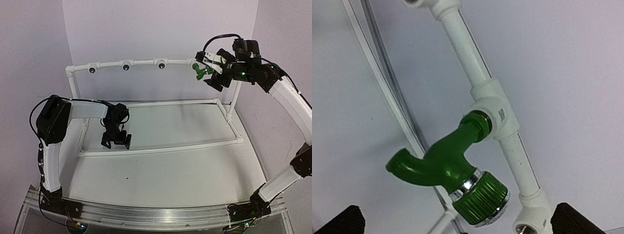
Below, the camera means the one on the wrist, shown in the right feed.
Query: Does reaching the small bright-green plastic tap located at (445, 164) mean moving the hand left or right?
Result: Left
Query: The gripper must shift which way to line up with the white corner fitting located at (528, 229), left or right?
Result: Right
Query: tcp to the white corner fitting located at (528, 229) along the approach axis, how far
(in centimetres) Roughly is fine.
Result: Approximately 8 centimetres
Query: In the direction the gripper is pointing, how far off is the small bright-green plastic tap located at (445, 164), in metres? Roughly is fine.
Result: Approximately 0.06 metres
